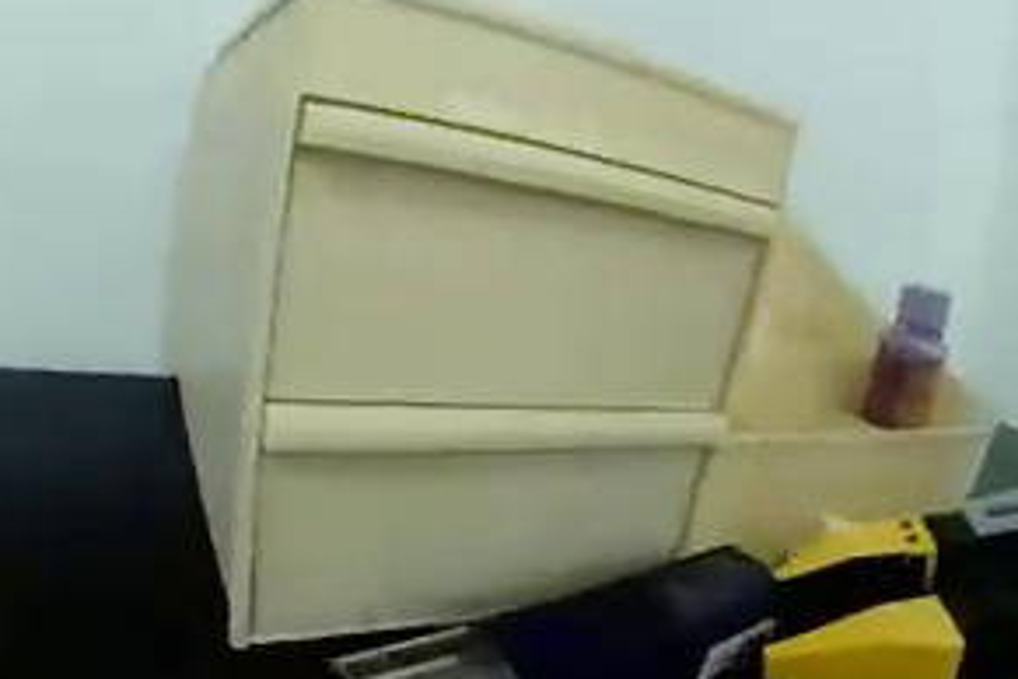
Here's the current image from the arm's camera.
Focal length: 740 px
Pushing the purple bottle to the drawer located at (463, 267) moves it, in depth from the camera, closer
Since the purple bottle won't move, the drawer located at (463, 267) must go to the right in the image to meet it.
